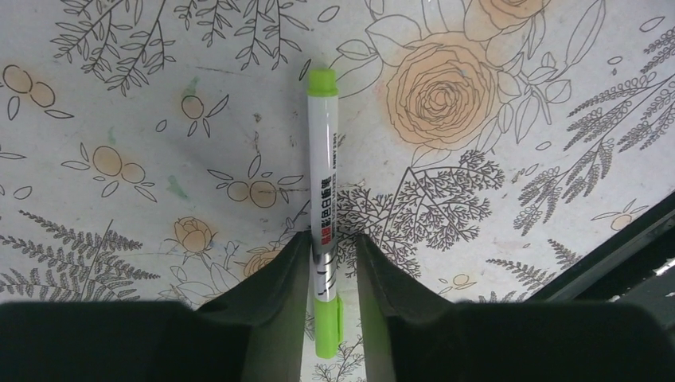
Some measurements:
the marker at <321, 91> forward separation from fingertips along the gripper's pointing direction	16 mm
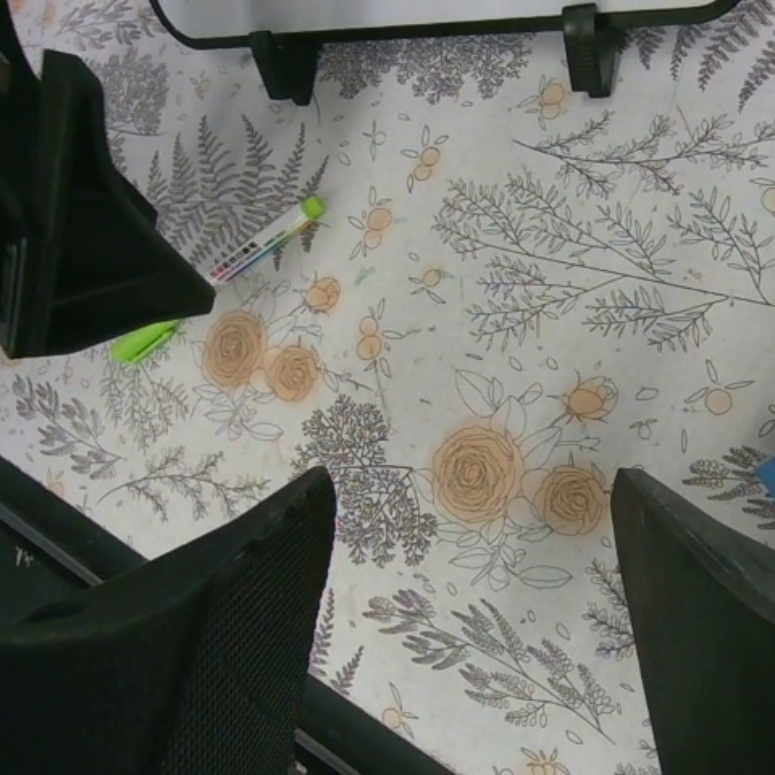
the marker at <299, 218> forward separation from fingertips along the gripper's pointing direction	194 mm
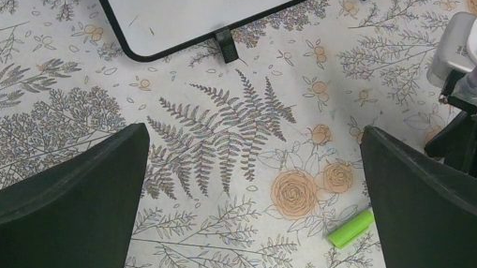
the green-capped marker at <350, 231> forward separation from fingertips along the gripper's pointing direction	35 mm
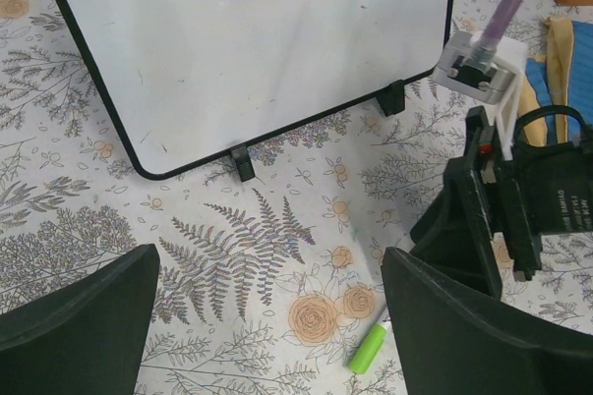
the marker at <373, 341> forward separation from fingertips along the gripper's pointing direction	47 mm
